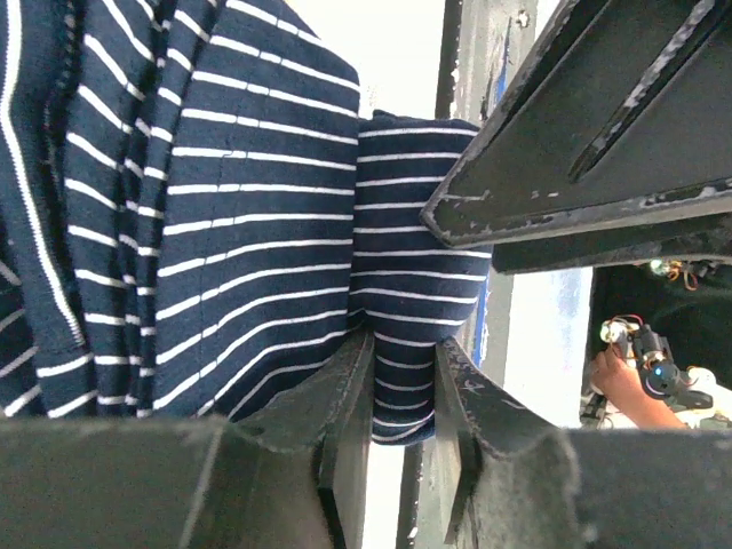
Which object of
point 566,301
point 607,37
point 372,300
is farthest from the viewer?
point 566,301

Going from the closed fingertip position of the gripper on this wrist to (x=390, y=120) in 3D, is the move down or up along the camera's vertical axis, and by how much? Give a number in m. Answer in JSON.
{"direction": "up", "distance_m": 0.059}

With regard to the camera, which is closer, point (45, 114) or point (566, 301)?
point (45, 114)

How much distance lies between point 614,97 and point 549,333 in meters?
0.39

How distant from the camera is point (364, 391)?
11.7cm

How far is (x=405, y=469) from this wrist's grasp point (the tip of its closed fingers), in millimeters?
94

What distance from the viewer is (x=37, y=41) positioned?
76 mm

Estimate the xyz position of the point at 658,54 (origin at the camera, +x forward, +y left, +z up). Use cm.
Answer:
(9.4, -5.9, 4.5)

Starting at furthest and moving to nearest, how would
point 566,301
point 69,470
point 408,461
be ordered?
1. point 566,301
2. point 408,461
3. point 69,470

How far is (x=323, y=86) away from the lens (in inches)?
4.19

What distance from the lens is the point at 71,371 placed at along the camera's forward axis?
3.30 inches

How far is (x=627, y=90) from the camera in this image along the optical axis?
0.10 metres

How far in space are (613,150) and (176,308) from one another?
3.58 inches

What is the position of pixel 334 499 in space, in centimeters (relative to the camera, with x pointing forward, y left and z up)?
(7.6, 0.5, -3.5)

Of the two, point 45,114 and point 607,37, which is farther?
point 607,37

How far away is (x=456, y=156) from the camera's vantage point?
12.3 cm

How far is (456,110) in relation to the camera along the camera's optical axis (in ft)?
0.75

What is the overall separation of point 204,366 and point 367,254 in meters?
0.05

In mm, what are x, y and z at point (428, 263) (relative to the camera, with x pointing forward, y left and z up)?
(125, -16, 3)

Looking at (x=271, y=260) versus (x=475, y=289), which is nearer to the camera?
(x=271, y=260)

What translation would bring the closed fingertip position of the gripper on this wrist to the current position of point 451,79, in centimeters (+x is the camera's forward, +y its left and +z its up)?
(7.2, -2.8, 10.9)

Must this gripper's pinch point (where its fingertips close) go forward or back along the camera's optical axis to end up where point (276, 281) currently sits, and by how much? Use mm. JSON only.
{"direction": "back", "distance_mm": 43}

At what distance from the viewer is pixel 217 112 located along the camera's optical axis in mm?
89

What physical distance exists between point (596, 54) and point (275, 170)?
72 mm

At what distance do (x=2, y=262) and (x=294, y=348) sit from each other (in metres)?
0.05

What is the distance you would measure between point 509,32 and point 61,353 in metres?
0.28

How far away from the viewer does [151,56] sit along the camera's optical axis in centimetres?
8.6
